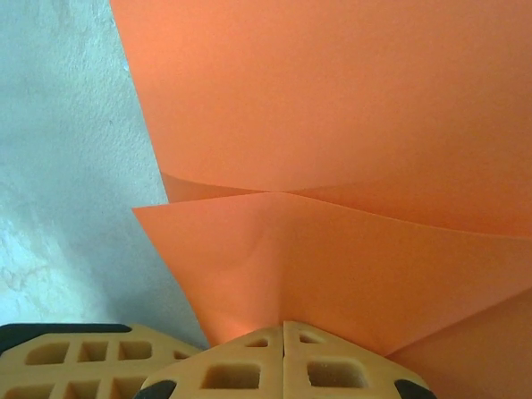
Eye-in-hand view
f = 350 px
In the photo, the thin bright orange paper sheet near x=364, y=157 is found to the right of the gripper.
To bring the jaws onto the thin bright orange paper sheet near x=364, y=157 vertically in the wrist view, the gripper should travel 0.053 m up.
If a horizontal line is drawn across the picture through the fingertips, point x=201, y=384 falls below it.
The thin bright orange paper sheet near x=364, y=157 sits 0.062 m from the camera.
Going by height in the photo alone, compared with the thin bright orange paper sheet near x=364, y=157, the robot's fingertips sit lower.
